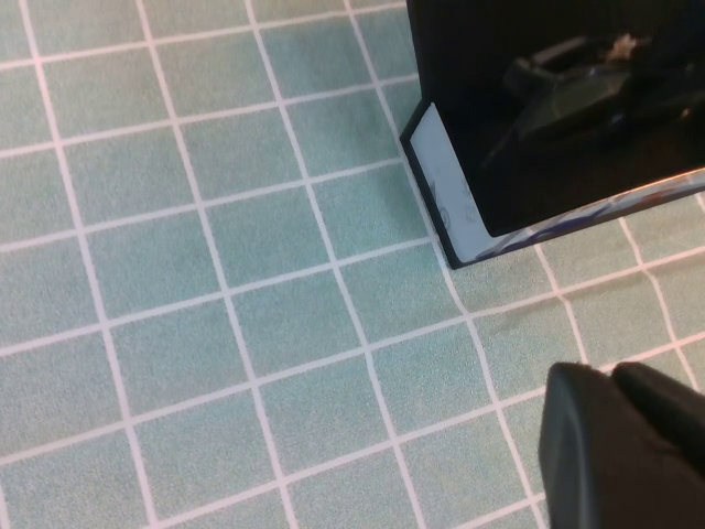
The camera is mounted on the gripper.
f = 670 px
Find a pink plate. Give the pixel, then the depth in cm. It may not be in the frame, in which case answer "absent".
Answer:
absent
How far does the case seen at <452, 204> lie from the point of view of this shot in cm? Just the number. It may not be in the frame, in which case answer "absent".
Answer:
28.4
